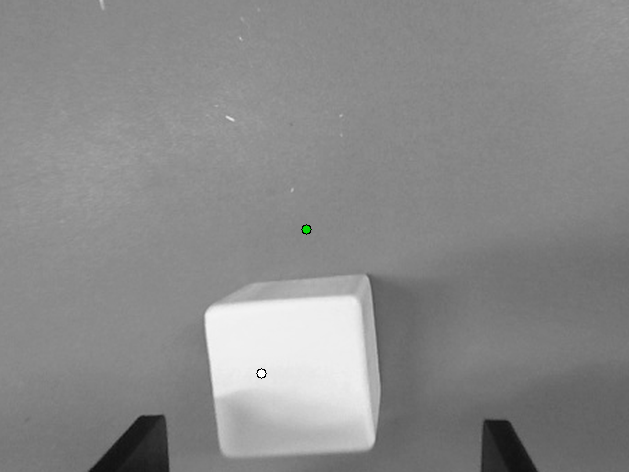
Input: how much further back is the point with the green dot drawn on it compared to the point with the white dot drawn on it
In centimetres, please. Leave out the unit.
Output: 4.2
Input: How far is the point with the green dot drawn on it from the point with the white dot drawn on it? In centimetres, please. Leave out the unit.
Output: 6.3
